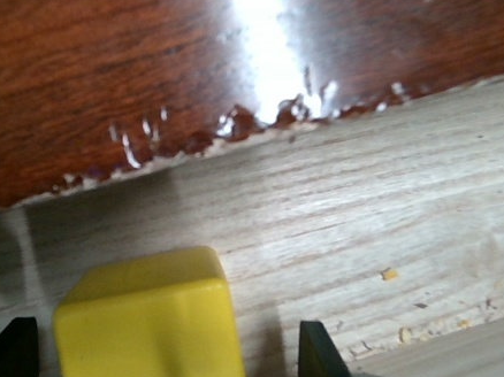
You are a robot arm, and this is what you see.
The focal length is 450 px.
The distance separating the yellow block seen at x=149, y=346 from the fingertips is 0.045 m.
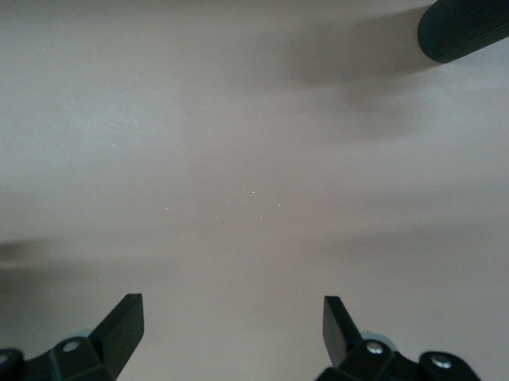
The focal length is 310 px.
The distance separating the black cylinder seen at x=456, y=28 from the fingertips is 0.433 m.
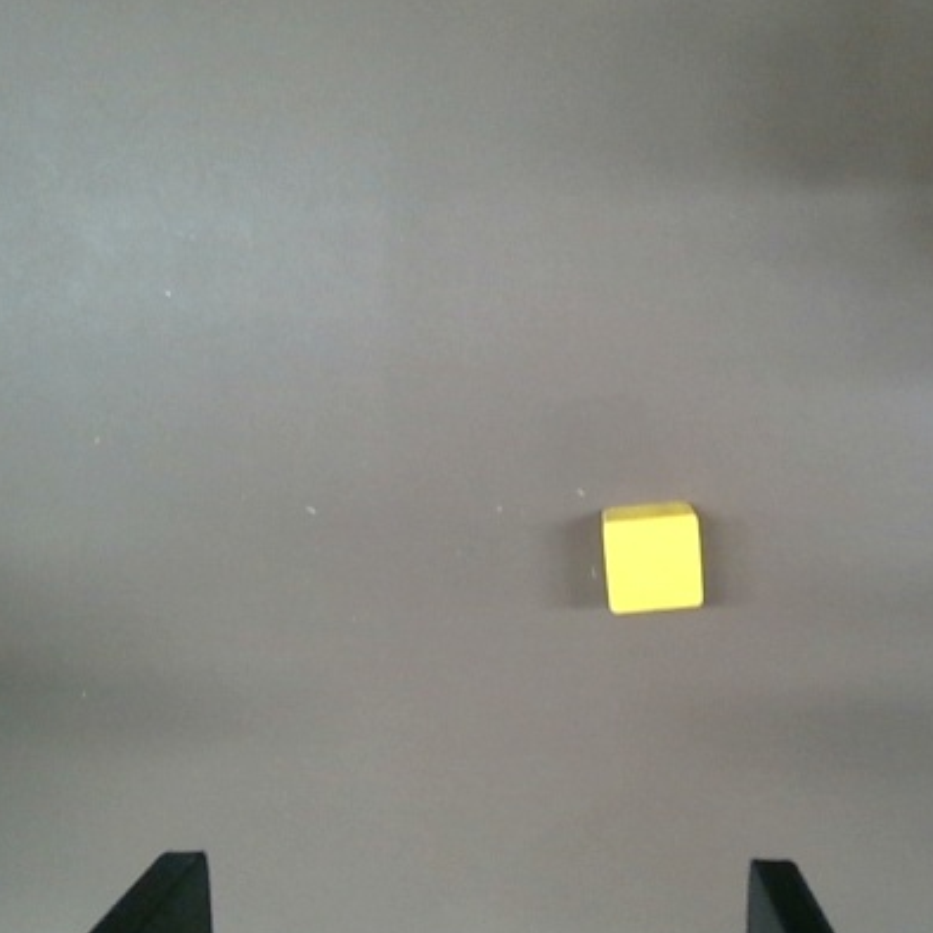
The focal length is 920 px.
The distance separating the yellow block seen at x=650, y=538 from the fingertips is 0.306 m.
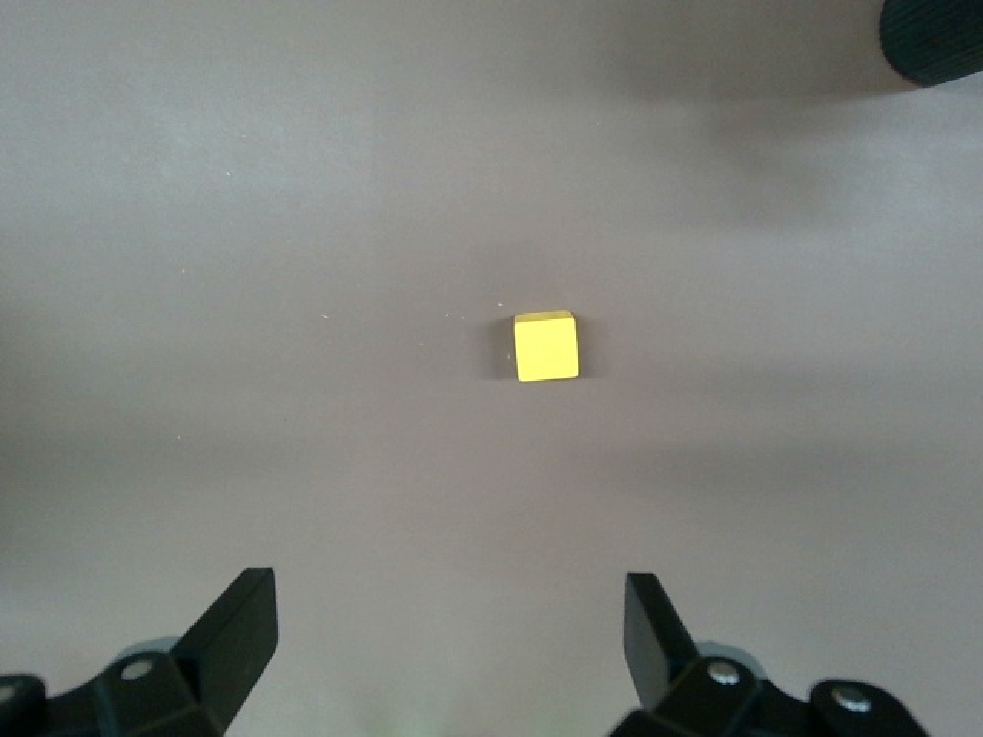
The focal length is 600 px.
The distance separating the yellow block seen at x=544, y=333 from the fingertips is 0.313 m.
